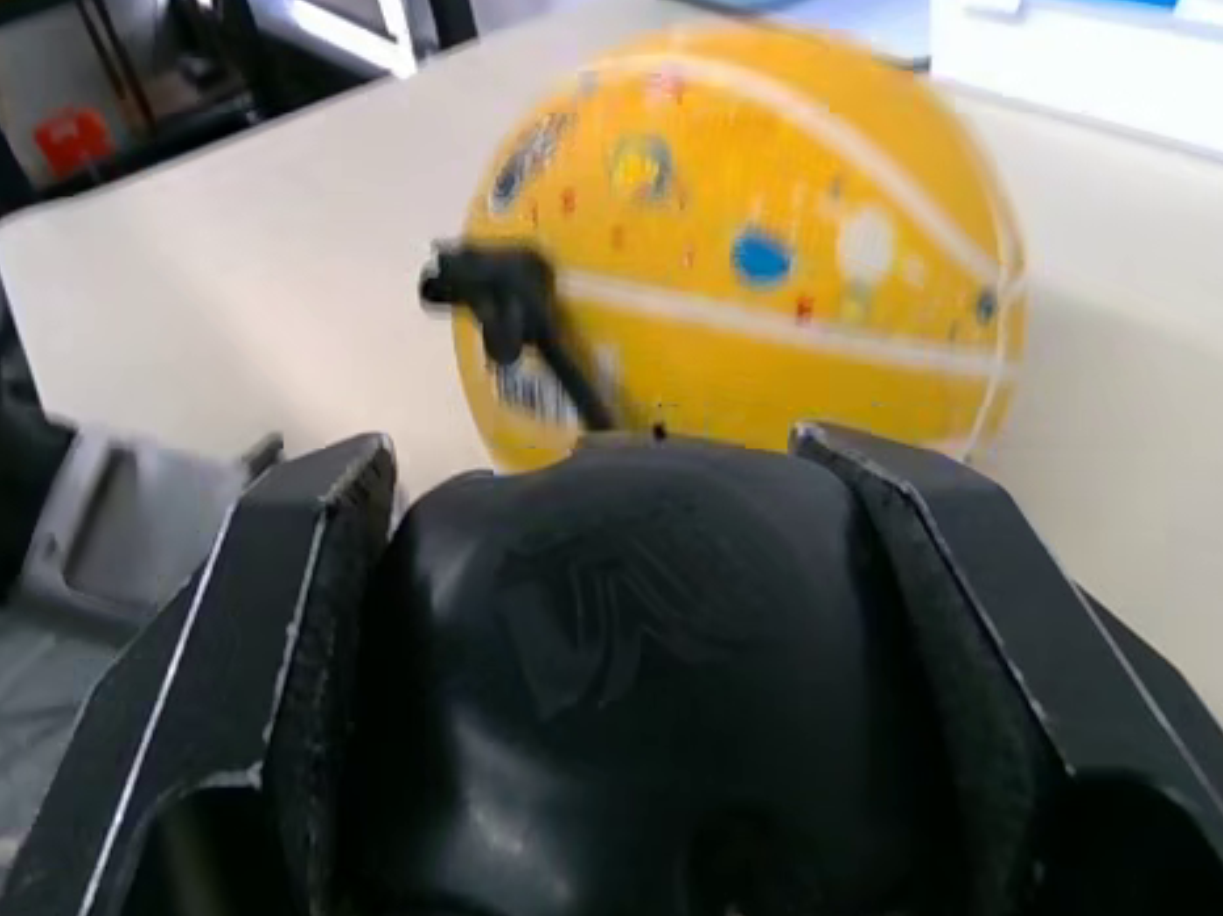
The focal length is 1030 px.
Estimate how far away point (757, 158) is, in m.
0.250
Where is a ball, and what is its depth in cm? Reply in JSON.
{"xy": [775, 234], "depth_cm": 24.6}
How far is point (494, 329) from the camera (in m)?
0.254
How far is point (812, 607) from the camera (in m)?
0.071
